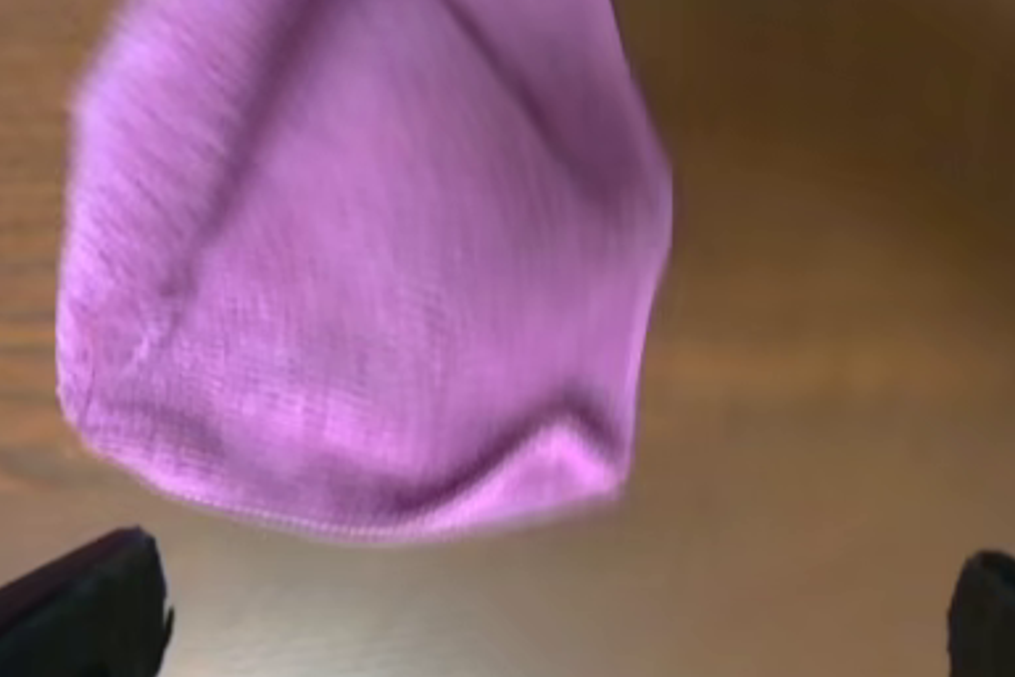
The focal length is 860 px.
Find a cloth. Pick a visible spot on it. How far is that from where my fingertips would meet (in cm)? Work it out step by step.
Where the fingertips would meet: at (551, 610), depth ~ 9.5 cm
Cloth: at (312, 317), depth ~ 24.1 cm
Ahead = object depth - fingertip depth = 24.1 - 9.5 = 14.6 cm
Right of the fingertips ~ -6.8 cm
Down from the fingertips ~ -2.9 cm
Distance = sqrt(ahead**2 + right**2 + down**2) = sqrt(14.6**2 + (-6.8)**2 + (-2.9)**2) = 16.4 cm
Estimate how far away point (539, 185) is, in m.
0.256
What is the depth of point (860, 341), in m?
0.258
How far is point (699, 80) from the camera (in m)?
0.266
